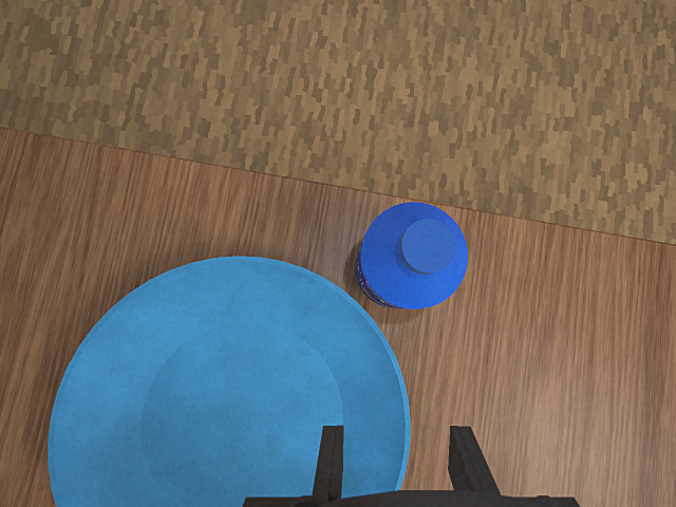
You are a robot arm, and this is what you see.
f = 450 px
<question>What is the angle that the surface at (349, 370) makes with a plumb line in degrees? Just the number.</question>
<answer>62</answer>
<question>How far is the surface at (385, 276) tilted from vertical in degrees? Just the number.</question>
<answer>38</answer>
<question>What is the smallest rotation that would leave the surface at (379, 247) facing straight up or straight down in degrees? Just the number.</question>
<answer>52</answer>
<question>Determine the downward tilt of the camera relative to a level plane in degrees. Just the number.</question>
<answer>83</answer>
